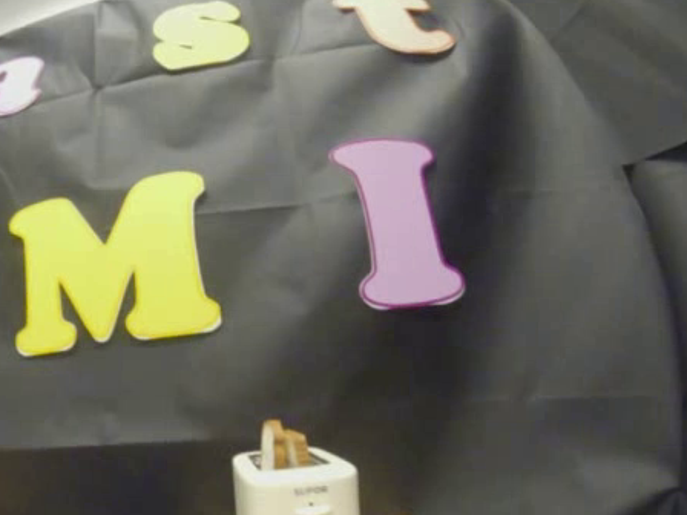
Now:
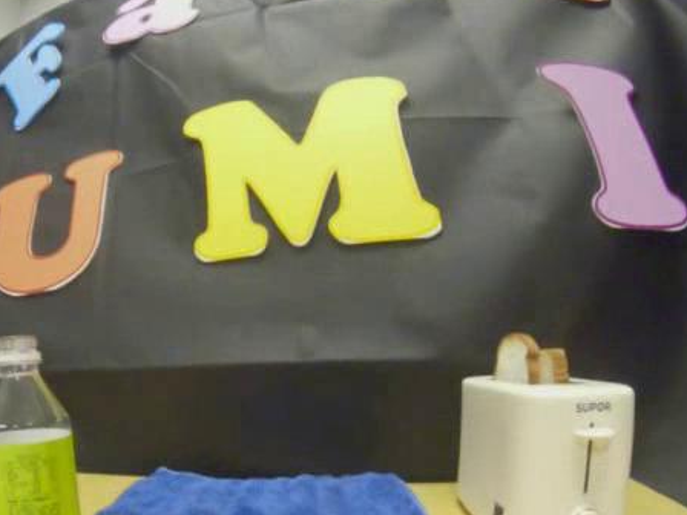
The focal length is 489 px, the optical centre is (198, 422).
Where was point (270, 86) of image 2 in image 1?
[87, 182]
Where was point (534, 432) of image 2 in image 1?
[264, 512]
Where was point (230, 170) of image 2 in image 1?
[46, 270]
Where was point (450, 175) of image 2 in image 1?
[234, 269]
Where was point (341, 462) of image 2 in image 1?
out of view
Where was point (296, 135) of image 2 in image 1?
[103, 235]
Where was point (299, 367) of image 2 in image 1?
[101, 447]
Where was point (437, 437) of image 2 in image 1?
[224, 499]
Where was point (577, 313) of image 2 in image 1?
[339, 390]
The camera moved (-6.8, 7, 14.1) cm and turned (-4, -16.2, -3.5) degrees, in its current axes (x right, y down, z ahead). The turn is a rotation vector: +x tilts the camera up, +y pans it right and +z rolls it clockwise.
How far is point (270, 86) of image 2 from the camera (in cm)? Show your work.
Match in image 1: (87, 182)
Lens distortion: too large to triangulate
Depth ≈ 61.0 cm
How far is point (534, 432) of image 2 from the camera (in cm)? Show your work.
Match in image 1: (264, 512)
Lens distortion: too large to triangulate
Depth ≈ 32.4 cm
